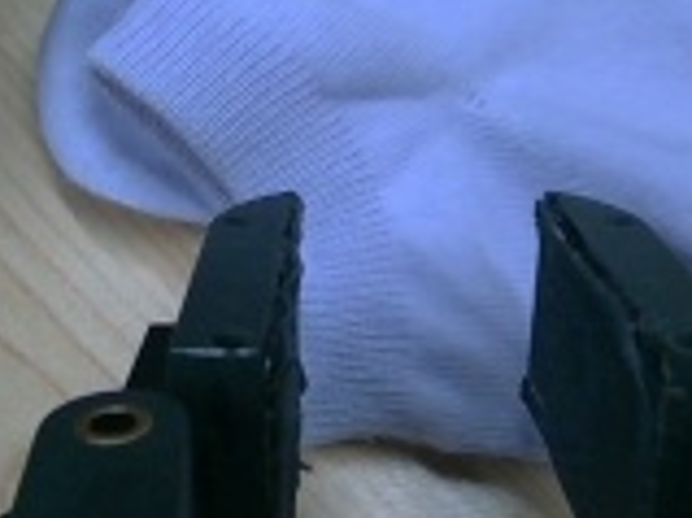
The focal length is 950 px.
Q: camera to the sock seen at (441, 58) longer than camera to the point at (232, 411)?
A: yes
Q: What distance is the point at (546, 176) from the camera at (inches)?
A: ~5.0 in
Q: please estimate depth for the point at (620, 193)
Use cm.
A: ~12.6 cm
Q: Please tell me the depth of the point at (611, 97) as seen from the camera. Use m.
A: ~0.135 m
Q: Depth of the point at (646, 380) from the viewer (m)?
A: ~0.073 m
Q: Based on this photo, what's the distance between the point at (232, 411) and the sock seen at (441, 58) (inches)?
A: ~2.9 in
